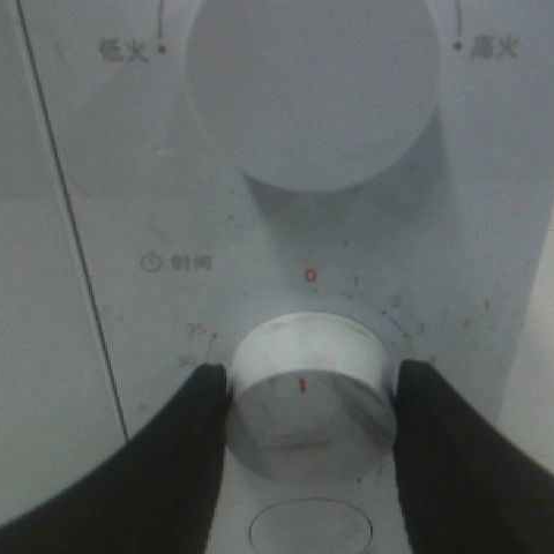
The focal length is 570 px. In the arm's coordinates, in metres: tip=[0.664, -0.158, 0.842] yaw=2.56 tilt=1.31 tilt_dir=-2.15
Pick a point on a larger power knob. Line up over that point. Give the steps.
Larger power knob: at (314, 87)
Going straight down, the gripper lands at: (307, 404)
Offset right in the picture: about -0.001 m
Offset up in the picture: about 0.004 m
Picture right, in the arm's axes = (cos(yaw), sin(yaw)) = (cos(2.56), sin(2.56)) = (-0.836, 0.549)
Picture up, in the arm's axes = (-sin(yaw), cos(yaw)) = (-0.549, -0.836)
Move = offset right * picture right + offset up * picture up = -0.001 * (-0.836, 0.549) + 0.004 * (-0.549, -0.836) = (-0.001, -0.004) m
Target = tip + move = (0.664, -0.158) + (-0.001, -0.004) = (0.663, -0.162) m
Distance to move = sqrt((-0.001)^2 + (-0.004)^2) = 0.004 m
Already lined up (within 0.02 m)? 0.004 < 0.02, so yes
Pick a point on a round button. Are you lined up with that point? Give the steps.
Round button: at (311, 532)
Going straight down, the gripper lands at: (307, 404)
Offset right in the picture: about 0.004 m
Offset up in the picture: about 0.011 m (as if seen from straight overhead; perspective puts the point's pixel below the landing spot)
Picture right, in the arm's axes = (cos(yaw), sin(yaw)) = (cos(2.56), sin(2.56)) = (-0.836, 0.549)
Picture up, in the arm's axes = (-sin(yaw), cos(yaw)) = (-0.549, -0.836)
Move = offset right * picture right + offset up * picture up = 0.004 * (-0.836, 0.549) + 0.011 * (-0.549, -0.836) = (-0.009, -0.007) m
Target = tip + move = (0.664, -0.158) + (-0.009, -0.007) = (0.655, -0.165) m
Distance to move = sqrt((-0.009)^2 + (-0.007)^2) = 0.011 m
Lined up (within 0.02 m)? 0.011 < 0.02, so yes
